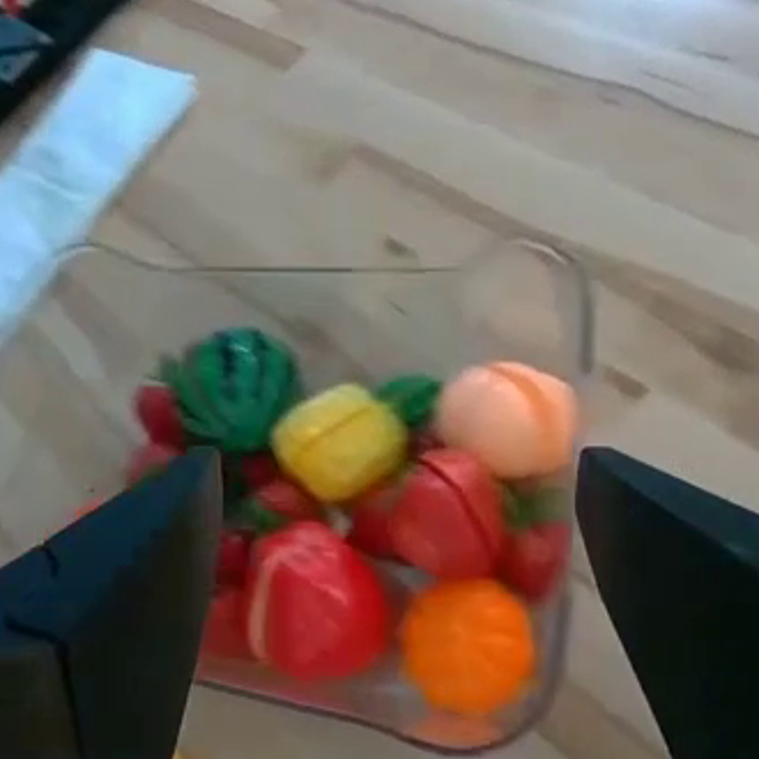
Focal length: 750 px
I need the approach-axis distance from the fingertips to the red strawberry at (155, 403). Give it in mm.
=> approx. 245 millimetres
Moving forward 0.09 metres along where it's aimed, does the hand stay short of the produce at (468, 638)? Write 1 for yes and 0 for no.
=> 1
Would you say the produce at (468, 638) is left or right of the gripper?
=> right
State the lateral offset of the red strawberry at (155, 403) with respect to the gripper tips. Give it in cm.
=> left: 10.7 centimetres
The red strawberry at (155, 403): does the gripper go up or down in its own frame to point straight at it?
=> down
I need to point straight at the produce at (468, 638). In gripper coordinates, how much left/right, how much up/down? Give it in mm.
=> right: 33 millimetres, then down: 139 millimetres
